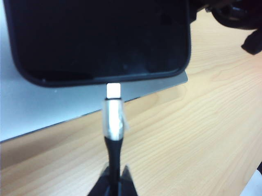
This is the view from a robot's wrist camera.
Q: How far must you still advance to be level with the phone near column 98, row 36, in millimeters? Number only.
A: 13
